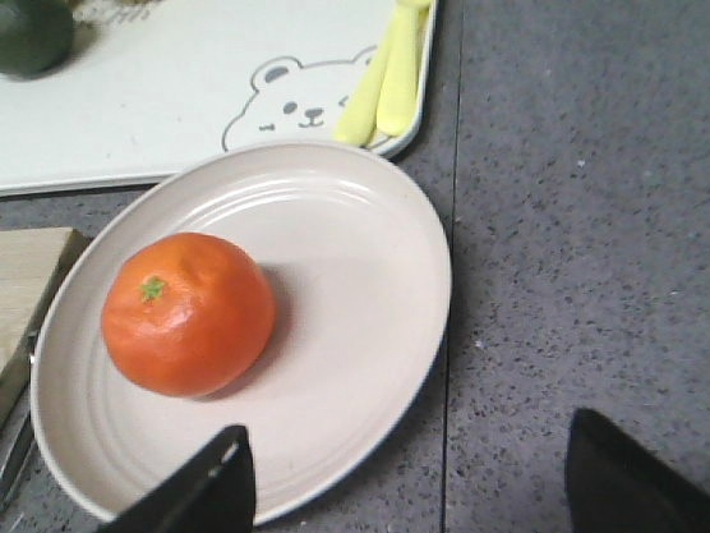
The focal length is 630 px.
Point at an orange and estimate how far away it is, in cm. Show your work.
Position in the image: (188, 309)
Edges: (152, 388), (225, 241)
Apparent span = √((225 - 152)² + (388 - 241)²) = 164 px
True span ≈ 6.9 cm
Depth = focal length · true span / apparent span = 630 · 6.9 / 164 = 26.5 cm
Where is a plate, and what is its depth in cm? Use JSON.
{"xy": [345, 235], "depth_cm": 31.9}
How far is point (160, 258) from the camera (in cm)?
26.3
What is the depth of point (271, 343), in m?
0.298
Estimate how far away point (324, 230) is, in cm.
32.5
